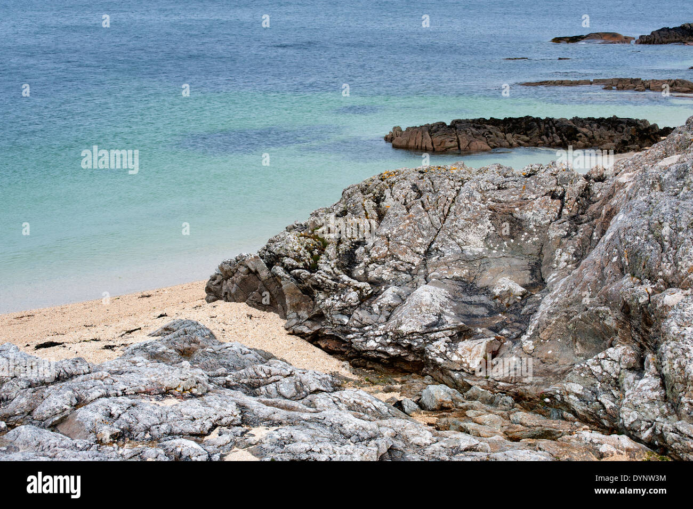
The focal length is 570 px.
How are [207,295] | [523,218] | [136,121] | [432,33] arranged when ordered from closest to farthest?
1. [523,218]
2. [207,295]
3. [136,121]
4. [432,33]

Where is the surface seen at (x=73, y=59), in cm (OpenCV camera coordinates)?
(-2462, -1753, 5100)

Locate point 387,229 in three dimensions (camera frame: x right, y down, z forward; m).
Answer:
(0.88, -0.53, 12.02)

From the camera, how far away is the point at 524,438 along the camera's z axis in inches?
296

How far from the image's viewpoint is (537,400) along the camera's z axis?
8.42 metres

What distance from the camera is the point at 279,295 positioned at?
39.9 feet

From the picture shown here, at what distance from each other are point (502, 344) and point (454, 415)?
1.65m

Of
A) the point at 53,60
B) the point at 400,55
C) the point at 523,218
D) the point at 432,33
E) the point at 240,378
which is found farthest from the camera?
the point at 432,33

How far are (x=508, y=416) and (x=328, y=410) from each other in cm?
266

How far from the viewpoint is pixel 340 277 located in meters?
11.4

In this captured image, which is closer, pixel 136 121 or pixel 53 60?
pixel 136 121

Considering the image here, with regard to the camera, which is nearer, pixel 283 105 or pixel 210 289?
pixel 210 289

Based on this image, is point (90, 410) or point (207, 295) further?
point (207, 295)

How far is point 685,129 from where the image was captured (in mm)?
10914

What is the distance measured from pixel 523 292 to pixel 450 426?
335cm

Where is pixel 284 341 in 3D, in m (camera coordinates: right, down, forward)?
(-1.23, 1.74, 11.24)

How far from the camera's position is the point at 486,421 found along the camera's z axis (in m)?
8.08

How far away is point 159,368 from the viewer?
8.10 m

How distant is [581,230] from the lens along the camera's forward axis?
10.7 meters

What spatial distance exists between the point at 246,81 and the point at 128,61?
13.3 m

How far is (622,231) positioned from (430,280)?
3.56 metres

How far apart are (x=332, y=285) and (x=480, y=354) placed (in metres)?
3.34

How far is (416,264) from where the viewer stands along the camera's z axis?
37.8 feet
